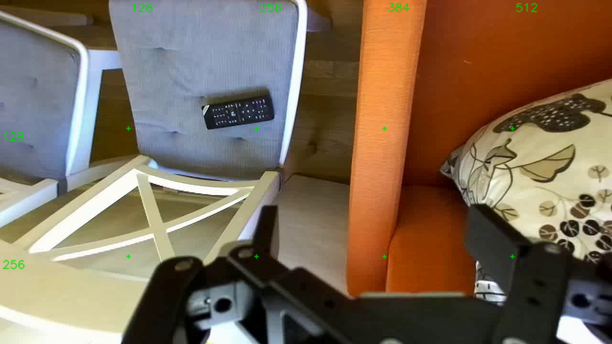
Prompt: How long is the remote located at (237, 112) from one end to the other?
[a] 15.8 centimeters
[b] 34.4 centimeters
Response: a

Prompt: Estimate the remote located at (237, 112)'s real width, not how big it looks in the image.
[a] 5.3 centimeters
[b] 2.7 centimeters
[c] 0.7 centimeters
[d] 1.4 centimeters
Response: a

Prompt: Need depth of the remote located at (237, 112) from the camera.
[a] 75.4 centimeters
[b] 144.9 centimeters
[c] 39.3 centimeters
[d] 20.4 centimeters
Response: a

